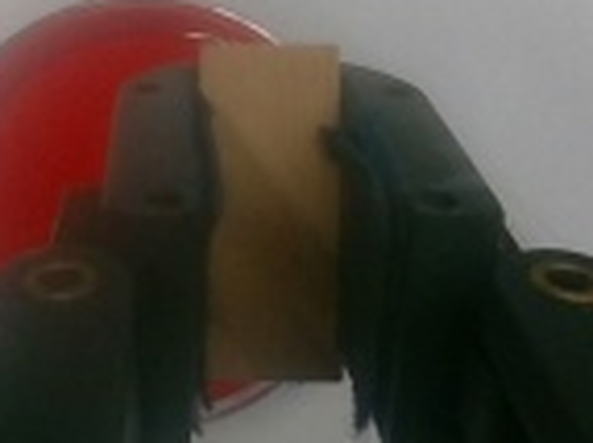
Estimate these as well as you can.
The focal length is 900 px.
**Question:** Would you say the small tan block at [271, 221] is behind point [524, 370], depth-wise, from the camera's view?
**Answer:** yes

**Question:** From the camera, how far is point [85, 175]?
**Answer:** 16 centimetres

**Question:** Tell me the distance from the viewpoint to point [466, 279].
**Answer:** 8 centimetres

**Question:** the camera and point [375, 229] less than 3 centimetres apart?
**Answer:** no

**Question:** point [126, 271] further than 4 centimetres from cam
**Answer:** yes

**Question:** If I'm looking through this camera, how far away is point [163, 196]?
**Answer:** 8 centimetres

